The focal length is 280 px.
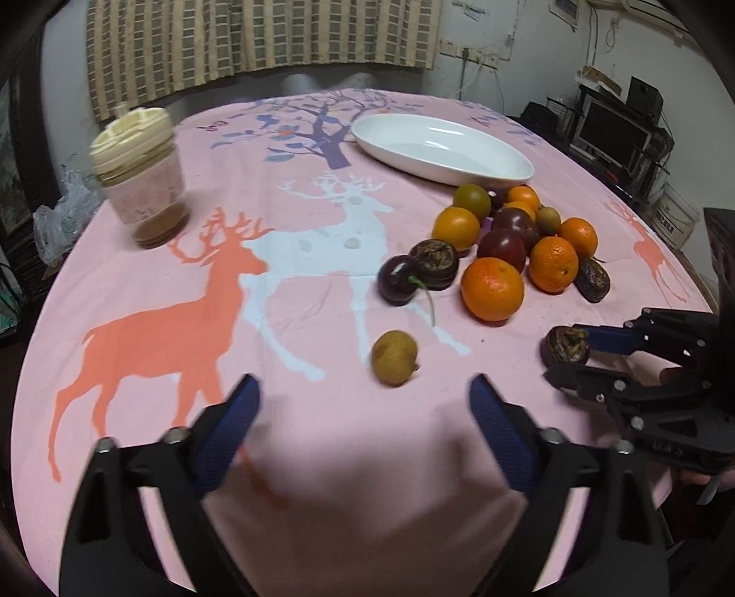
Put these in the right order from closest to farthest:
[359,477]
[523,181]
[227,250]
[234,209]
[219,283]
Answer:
[359,477], [219,283], [227,250], [234,209], [523,181]

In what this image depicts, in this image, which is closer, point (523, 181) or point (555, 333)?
point (555, 333)

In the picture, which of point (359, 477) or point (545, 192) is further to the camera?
point (545, 192)

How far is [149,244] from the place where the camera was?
20.9 cm

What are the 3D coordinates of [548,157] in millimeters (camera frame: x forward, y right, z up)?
(429, 376, 294)

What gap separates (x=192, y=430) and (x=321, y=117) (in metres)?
0.538

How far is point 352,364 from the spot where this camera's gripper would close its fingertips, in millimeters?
20

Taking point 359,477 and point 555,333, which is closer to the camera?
point 359,477

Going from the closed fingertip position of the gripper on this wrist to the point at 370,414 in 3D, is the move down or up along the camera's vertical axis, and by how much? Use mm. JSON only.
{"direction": "down", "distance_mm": 21}

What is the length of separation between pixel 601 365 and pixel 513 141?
52.6cm

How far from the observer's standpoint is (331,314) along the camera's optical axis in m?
0.170

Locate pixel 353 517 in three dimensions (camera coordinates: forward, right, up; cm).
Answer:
(10.0, -0.5, -9.6)

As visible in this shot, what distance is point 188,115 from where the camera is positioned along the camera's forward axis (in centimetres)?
79.5

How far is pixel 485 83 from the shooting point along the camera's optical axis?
0.992 meters

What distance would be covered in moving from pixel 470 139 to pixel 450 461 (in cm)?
46.4

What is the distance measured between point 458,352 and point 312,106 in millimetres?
597

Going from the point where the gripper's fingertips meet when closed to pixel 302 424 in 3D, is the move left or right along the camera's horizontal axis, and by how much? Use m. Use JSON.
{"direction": "left", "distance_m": 0.029}

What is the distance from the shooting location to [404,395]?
140 mm

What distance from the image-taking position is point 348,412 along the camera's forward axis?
0.133 metres

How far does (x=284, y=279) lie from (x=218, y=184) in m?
0.183

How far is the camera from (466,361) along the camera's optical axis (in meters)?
0.154

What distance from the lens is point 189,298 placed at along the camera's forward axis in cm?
17.0

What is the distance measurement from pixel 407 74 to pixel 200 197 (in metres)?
1.176

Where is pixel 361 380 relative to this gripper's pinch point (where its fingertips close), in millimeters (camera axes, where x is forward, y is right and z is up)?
(14, -1, -6)

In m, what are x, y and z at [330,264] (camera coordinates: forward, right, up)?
(0.198, -0.023, 0.027)

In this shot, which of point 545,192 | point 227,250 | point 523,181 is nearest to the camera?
point 227,250

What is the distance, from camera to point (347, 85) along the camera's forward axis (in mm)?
925
